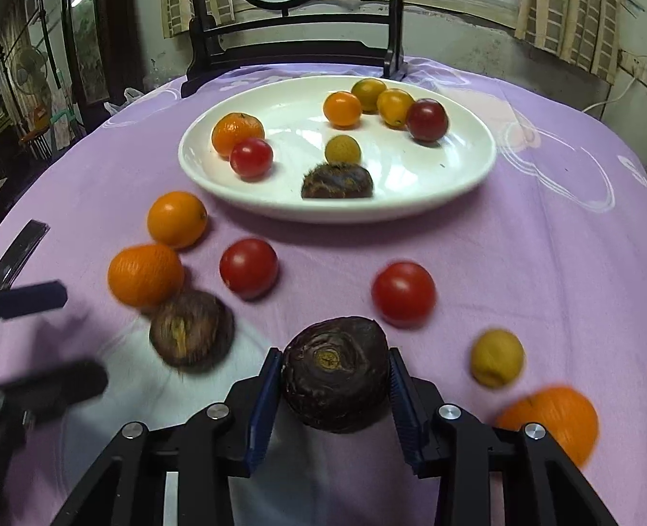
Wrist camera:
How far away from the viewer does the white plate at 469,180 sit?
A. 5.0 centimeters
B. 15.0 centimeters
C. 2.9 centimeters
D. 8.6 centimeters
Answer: B.
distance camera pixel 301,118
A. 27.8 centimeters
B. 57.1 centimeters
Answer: A.
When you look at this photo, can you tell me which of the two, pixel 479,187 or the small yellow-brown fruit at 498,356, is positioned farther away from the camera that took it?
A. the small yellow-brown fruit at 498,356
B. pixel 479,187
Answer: B.
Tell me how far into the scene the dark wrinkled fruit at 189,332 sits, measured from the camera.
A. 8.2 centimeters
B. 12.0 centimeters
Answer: B.
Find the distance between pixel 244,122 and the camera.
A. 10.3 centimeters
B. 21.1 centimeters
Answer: B.
